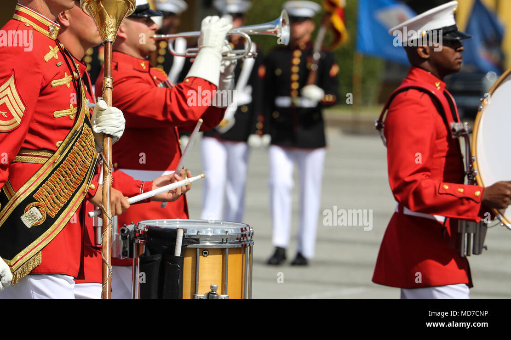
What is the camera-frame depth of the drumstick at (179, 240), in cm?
704.3
